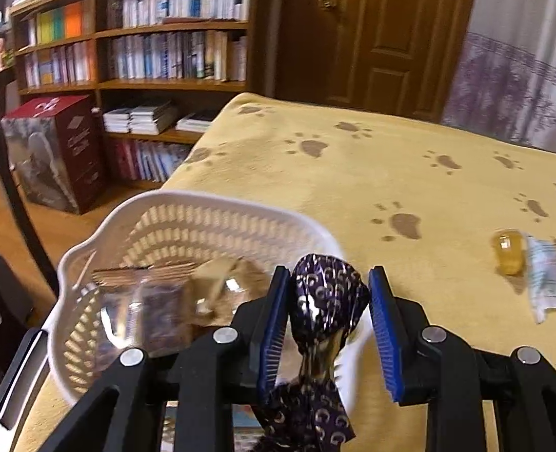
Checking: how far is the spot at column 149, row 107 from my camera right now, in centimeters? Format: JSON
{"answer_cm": 138.4}

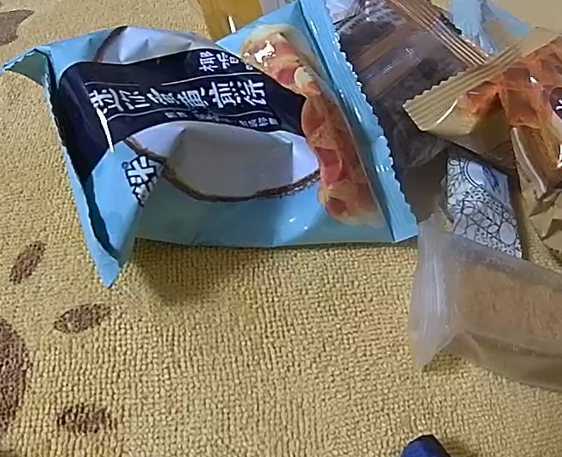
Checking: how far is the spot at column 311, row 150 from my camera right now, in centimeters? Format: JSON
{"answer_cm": 13.7}

